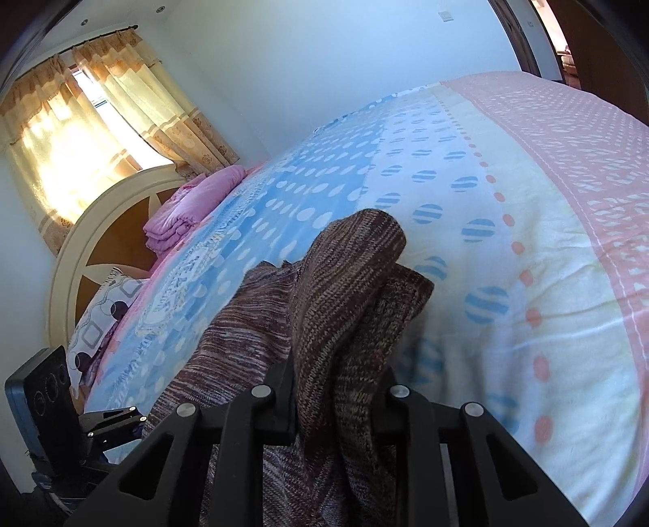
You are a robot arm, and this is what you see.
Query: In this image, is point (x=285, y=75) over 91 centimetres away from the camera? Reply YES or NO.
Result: YES
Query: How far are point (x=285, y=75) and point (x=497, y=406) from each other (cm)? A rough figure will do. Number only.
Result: 238
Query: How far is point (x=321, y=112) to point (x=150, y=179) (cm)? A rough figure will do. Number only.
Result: 147
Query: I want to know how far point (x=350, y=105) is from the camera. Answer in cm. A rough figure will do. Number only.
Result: 169
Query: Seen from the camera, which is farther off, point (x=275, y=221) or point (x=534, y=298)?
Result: point (x=275, y=221)
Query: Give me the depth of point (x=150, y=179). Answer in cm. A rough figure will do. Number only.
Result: 116
